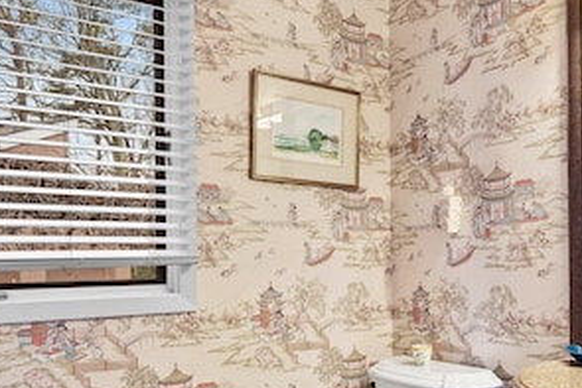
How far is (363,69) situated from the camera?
2540 millimetres

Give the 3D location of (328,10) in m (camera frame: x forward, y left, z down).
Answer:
(2.46, -0.16, -0.73)

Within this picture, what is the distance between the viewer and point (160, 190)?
210cm

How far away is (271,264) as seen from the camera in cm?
219

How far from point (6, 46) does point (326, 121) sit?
1.13 m

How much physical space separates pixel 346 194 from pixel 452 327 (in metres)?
0.70

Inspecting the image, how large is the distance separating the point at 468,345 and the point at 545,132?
82cm

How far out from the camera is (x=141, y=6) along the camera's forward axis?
7.02 ft

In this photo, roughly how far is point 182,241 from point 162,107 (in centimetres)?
48

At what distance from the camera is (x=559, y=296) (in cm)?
179

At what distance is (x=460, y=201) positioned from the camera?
7.15 feet

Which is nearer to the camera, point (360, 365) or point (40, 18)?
point (40, 18)

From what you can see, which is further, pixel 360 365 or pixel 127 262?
pixel 360 365

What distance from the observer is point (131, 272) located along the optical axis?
2.03 meters

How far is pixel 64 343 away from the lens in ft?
5.90

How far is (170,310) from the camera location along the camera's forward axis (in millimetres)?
1960

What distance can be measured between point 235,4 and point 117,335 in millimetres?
1259

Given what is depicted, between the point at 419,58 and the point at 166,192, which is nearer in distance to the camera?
the point at 166,192

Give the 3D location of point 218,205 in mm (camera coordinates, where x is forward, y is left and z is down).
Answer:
(2109, 256, 51)

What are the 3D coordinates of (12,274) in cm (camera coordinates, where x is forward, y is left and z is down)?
(184, 86, 26)

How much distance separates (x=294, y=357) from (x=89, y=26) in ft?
4.48
